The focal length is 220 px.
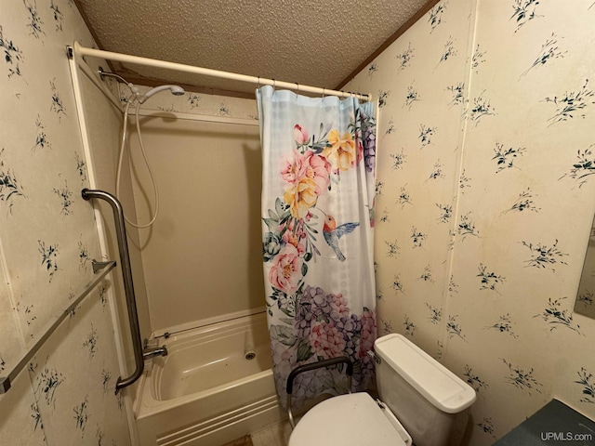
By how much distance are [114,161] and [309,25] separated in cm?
120

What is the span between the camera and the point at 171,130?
1.52 m

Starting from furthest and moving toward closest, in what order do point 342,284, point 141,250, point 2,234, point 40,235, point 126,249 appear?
point 141,250, point 342,284, point 126,249, point 40,235, point 2,234

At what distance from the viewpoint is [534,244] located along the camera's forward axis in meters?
0.65

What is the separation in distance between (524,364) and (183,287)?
6.21ft

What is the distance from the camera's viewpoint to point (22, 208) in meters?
0.48

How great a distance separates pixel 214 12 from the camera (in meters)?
0.89

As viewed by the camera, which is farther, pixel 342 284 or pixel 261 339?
pixel 261 339

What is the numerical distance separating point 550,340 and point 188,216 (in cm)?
191

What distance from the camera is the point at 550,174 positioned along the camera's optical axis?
0.61m

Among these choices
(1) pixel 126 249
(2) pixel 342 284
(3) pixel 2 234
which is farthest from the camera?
(2) pixel 342 284

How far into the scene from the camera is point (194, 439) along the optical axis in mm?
1115

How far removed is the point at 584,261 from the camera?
22.1 inches

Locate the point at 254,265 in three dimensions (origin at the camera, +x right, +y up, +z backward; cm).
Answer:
(-38, -37, -187)

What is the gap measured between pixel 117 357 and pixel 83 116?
98cm

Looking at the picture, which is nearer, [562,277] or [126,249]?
[562,277]

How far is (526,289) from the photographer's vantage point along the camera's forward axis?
670 mm

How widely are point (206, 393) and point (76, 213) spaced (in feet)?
3.40

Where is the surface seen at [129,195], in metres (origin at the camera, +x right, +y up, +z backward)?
(-1.09, 0.18, -1.40)

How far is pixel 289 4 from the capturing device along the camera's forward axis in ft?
2.77

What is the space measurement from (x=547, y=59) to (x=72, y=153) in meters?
1.47

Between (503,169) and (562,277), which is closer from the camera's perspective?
(562,277)

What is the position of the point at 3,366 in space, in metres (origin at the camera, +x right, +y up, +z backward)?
(-0.52, -0.25, -0.38)
